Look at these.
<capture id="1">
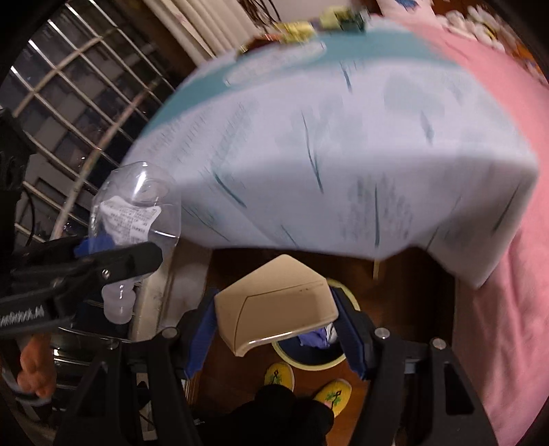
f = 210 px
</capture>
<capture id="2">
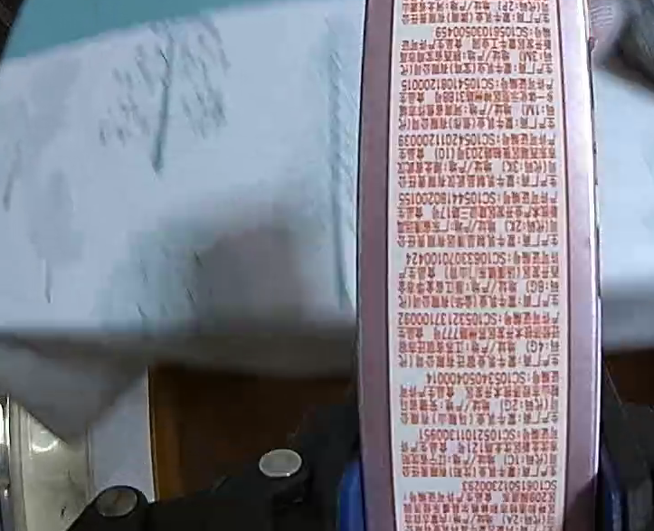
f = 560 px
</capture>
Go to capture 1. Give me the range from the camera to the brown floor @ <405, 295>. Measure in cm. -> 61.0
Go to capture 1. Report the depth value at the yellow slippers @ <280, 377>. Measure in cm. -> 61.4
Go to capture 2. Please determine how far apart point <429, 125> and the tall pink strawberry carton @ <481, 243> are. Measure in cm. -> 1.9
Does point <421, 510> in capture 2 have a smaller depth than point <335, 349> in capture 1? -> Yes.
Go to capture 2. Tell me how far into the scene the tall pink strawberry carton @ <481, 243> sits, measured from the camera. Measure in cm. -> 7.7
